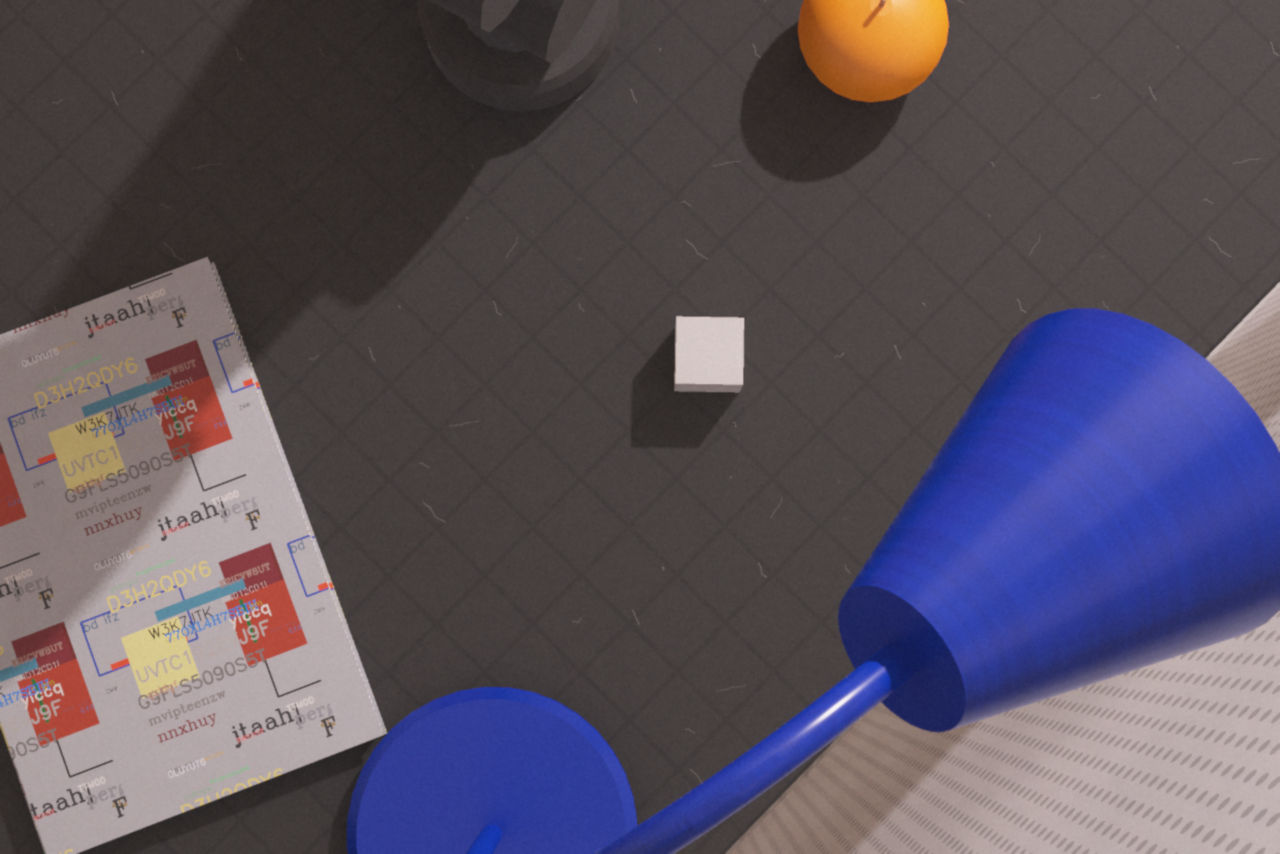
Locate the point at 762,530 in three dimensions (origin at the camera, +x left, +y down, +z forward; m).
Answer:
(-0.057, 0.048, 0.904)

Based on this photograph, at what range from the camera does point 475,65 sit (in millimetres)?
890

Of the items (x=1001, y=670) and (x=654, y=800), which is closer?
(x=1001, y=670)

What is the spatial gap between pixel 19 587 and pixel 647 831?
0.539 metres

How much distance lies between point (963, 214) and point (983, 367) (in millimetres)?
73

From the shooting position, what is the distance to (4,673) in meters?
0.884

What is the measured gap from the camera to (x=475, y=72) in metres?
0.890

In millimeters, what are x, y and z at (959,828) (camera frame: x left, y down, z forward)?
(-165, 207, 1006)

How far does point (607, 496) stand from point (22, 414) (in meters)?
0.271

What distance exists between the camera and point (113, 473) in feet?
2.928

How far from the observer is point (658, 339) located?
91.3cm

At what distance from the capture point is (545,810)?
874 millimetres

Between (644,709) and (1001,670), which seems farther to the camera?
(644,709)

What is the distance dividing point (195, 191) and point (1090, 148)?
1.386ft

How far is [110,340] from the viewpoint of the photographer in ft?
2.948

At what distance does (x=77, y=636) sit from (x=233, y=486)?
0.097 meters

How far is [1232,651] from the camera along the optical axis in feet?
2.780

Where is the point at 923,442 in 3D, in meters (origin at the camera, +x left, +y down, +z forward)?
(-0.132, 0.007, 0.908)

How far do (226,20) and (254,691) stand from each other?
317mm

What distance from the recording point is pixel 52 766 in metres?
0.880
